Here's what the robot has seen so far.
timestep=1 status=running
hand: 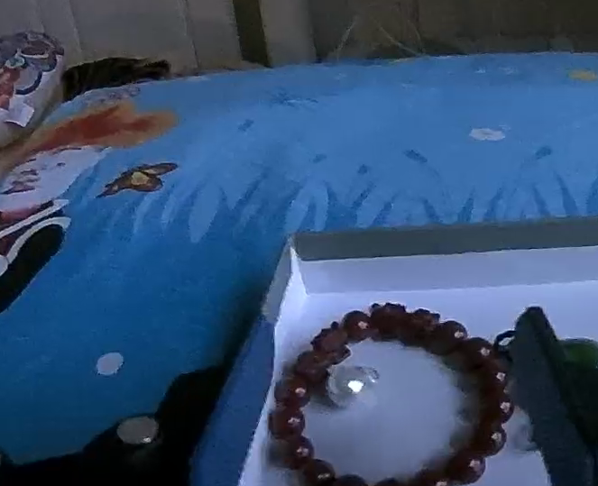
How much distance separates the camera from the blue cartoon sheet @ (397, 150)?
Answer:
The depth at the blue cartoon sheet @ (397, 150) is 316mm.
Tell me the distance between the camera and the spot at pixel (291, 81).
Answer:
In this image, the depth of the spot at pixel (291, 81) is roughly 408mm.
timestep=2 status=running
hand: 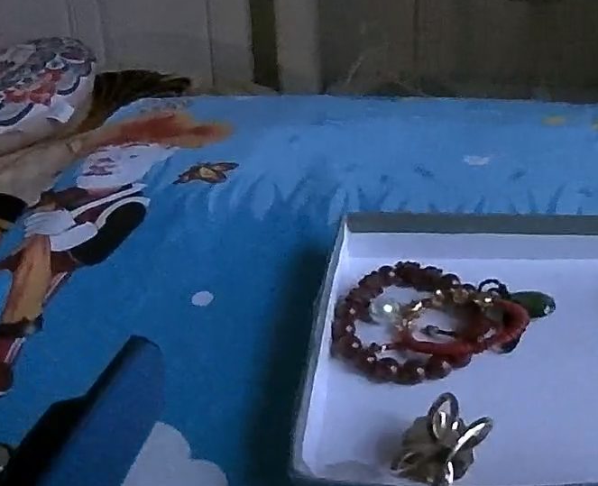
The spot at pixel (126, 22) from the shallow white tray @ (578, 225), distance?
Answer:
Between the spot at pixel (126, 22) and the shallow white tray @ (578, 225), the distance is 977mm.
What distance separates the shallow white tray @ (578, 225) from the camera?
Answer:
The z-distance from the camera to the shallow white tray @ (578, 225) is 299mm.
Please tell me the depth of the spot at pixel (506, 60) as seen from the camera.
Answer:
The depth at the spot at pixel (506, 60) is 921mm.
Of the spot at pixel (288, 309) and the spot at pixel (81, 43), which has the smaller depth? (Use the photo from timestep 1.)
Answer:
Depth-wise, of the spot at pixel (288, 309) and the spot at pixel (81, 43), the nearer is the spot at pixel (288, 309).
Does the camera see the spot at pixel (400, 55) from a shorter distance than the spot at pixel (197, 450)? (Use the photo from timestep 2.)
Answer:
No.
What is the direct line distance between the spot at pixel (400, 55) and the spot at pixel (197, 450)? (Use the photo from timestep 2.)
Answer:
A straight line from the spot at pixel (400, 55) to the spot at pixel (197, 450) would be 859mm long.
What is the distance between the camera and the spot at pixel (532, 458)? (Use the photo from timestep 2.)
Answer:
From the lens, the spot at pixel (532, 458) is about 214mm away.
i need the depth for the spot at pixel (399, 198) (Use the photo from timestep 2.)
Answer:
The distance between the camera and the spot at pixel (399, 198) comes out to 392mm.
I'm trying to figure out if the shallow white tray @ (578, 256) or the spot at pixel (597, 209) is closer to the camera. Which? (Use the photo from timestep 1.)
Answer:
Looking at the shallow white tray @ (578, 256) and the spot at pixel (597, 209), what sits nearer the lens is the shallow white tray @ (578, 256).
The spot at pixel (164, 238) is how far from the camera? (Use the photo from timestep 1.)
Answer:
The spot at pixel (164, 238) lies at roughly 290mm from the camera.
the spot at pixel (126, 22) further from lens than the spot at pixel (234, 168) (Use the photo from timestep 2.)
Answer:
Yes.
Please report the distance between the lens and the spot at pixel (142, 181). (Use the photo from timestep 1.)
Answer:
The spot at pixel (142, 181) sits 335mm from the camera.
